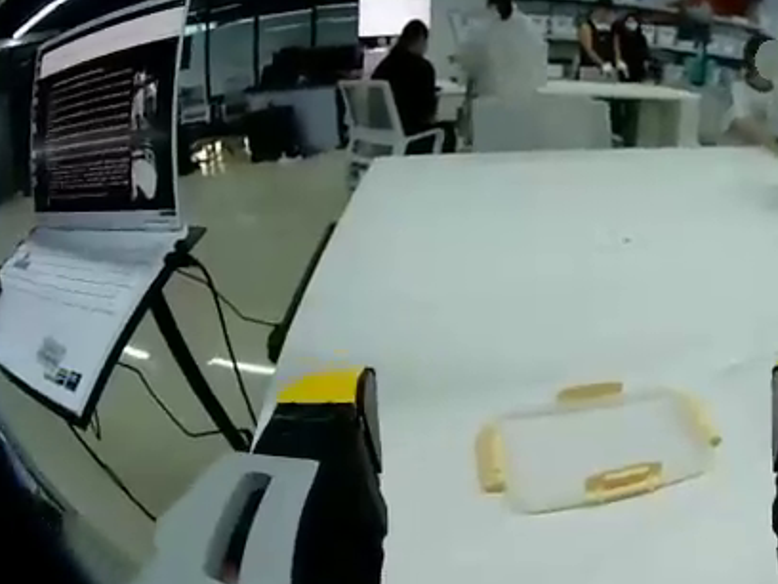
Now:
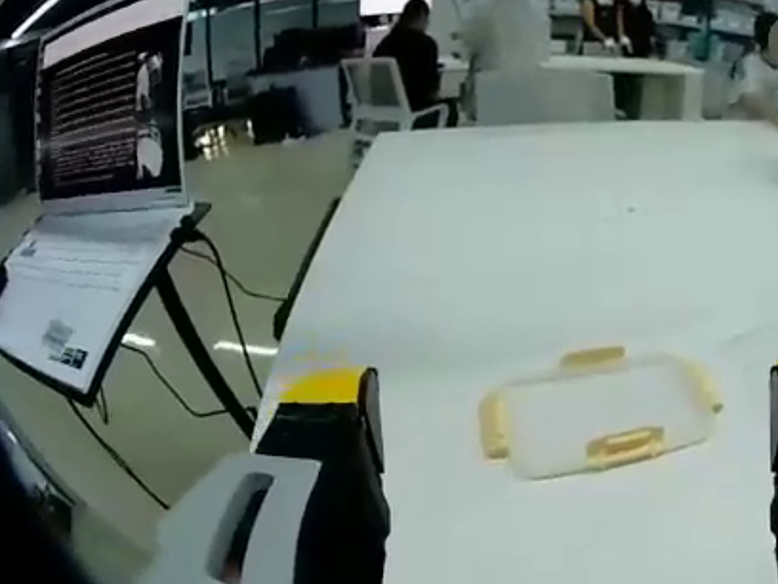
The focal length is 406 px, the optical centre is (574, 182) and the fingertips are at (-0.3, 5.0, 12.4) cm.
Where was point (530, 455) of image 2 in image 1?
[527, 489]
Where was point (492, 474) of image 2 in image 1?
[489, 507]
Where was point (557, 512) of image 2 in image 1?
[555, 545]
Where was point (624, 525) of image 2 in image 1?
[622, 558]
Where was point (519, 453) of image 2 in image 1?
[516, 487]
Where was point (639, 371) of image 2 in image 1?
[636, 405]
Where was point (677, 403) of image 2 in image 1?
[675, 437]
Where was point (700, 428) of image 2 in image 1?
[698, 462]
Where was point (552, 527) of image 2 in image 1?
[549, 560]
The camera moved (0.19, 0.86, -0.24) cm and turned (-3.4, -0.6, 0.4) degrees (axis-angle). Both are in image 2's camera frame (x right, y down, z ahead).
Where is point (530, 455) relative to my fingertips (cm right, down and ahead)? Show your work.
Match in image 1: (527, 489)
Lens distortion: too large to triangulate
Depth: about 26.1 cm
Right of the camera: about -3.4 cm
Down from the camera: about 21.1 cm
Offset = (right, down, depth) - fingertips = (-3.4, 21.1, 26.1) - (-0.3, 5.0, 12.4) = (-3.1, 16.1, 13.7) cm
Is that point where the fingertips would close? no
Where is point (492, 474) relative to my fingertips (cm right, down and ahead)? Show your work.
Match in image 1: (489, 507)
Lens distortion: too large to triangulate
Depth: about 24.0 cm
Right of the camera: about -6.1 cm
Down from the camera: about 21.7 cm
Offset = (right, down, depth) - fingertips = (-6.1, 21.7, 24.0) - (-0.3, 5.0, 12.4) = (-5.8, 16.7, 11.6) cm
Is that point where the fingertips would close? no
